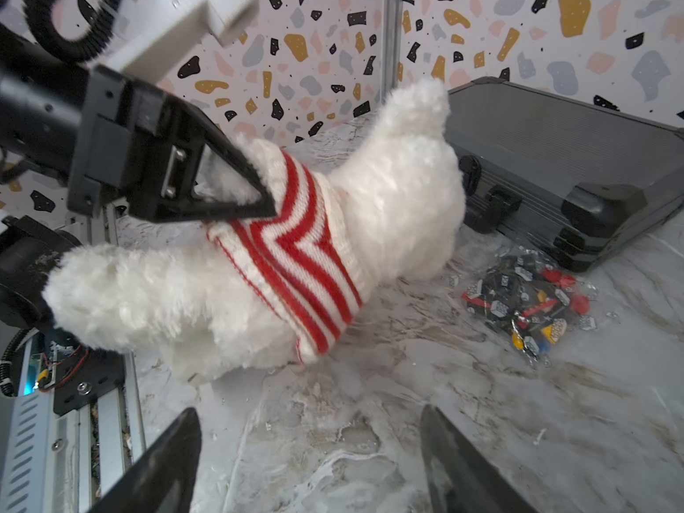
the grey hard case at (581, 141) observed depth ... 39.9cm
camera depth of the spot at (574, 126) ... 42.5cm
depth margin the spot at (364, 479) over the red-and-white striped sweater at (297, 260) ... 7.2cm
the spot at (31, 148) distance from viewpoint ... 13.5cm
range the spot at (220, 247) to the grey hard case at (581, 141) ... 44.6cm
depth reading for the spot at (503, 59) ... 58.8cm
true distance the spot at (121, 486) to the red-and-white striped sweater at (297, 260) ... 13.3cm
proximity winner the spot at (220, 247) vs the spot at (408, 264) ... the spot at (220, 247)
